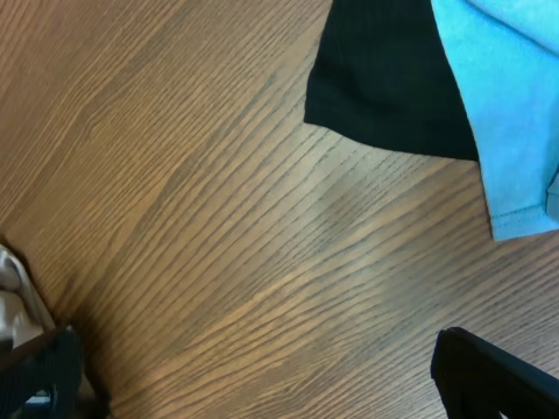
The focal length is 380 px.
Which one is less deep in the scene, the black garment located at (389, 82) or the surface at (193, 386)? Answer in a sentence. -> The black garment located at (389, 82) is nearer.
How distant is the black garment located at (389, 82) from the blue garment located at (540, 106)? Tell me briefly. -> Roughly 8.5 centimeters in a straight line.
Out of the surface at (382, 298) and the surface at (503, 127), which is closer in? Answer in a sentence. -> It's the surface at (503, 127).
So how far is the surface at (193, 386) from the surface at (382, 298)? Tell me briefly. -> About 18.5 centimeters apart.
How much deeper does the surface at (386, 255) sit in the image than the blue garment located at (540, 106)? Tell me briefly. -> 4.4 centimeters, approximately.
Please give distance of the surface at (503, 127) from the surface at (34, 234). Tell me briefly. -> Straight line: 40.9 centimeters.
